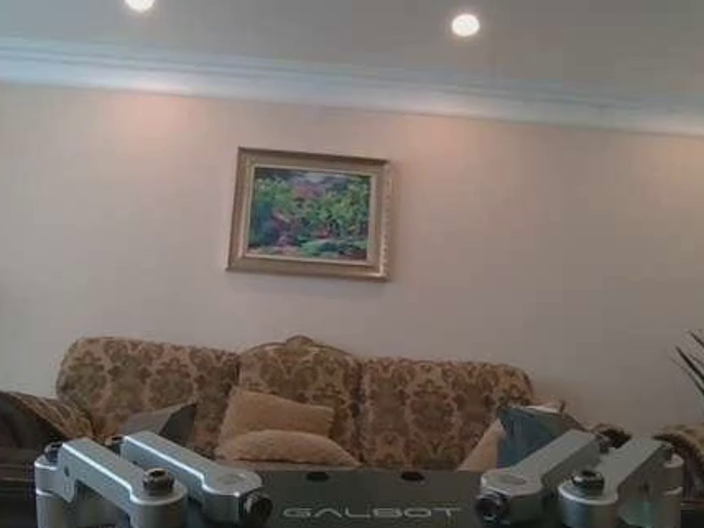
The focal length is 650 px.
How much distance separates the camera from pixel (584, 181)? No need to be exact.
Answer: 351 centimetres from the camera.
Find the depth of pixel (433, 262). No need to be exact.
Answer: Around 328 centimetres.
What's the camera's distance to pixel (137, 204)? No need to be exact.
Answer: About 318 centimetres from the camera.
